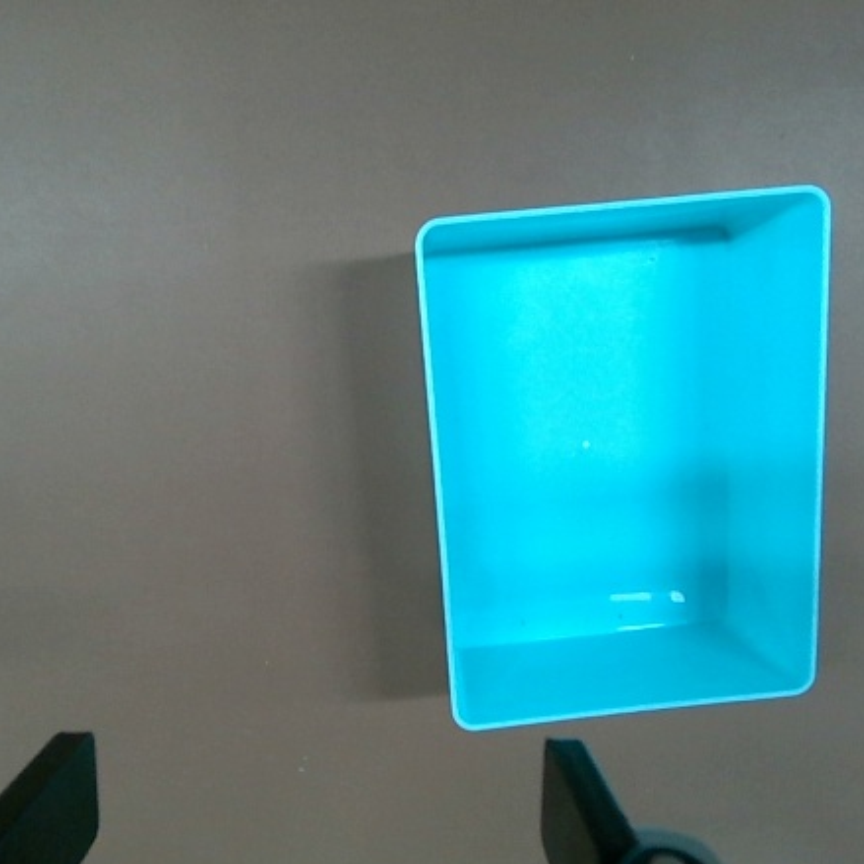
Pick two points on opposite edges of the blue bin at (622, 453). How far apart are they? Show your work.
Real size ≈ 25.8 cm
Opposite edges: (434, 474), (823, 443)
Size in the image = √((823 - 434)² + (474 - 443)²) = 390 px
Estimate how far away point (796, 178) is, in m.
0.530
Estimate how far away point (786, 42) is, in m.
0.511
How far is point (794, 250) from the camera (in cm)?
48.6
